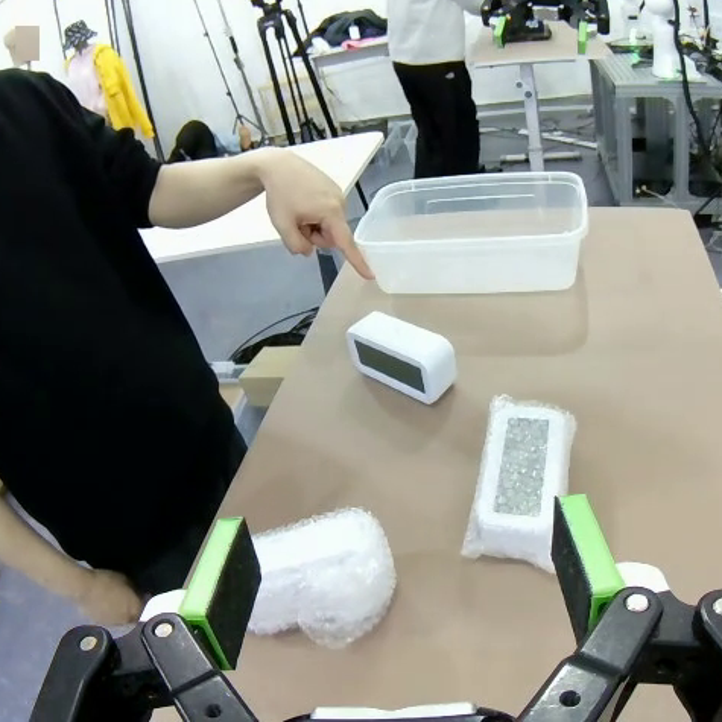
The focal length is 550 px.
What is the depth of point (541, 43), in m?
2.109
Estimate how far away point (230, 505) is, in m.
0.590
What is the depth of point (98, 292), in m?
0.552
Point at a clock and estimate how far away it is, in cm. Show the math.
Position in the image: (409, 357)
Edge pixels: (348, 331), (455, 379)
Span in the image = sqrt((455 - 348)^2 + (379 - 331)^2) = 117 px
Actual span ≈ 14.0 cm
Distance from the camera = focal length * actual span / span in the image = 550 * 14.0 / 117 = 65.8 cm
